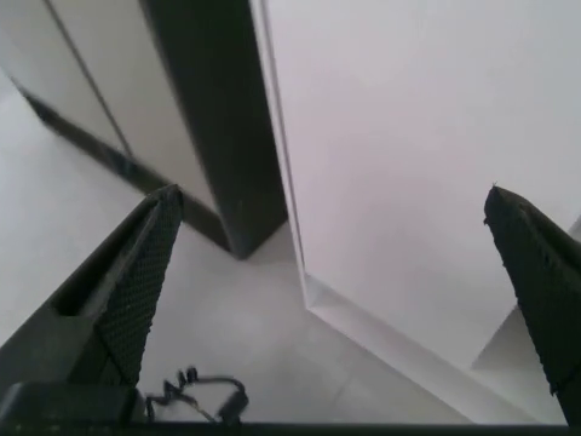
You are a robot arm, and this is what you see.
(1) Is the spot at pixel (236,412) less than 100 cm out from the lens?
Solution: Yes
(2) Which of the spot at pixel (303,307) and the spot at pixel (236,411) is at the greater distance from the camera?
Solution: The spot at pixel (303,307)
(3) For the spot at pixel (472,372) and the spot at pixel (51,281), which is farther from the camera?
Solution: The spot at pixel (51,281)
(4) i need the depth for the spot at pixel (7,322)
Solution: 73.0 cm
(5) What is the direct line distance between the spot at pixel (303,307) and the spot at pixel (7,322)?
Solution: 53.6 cm
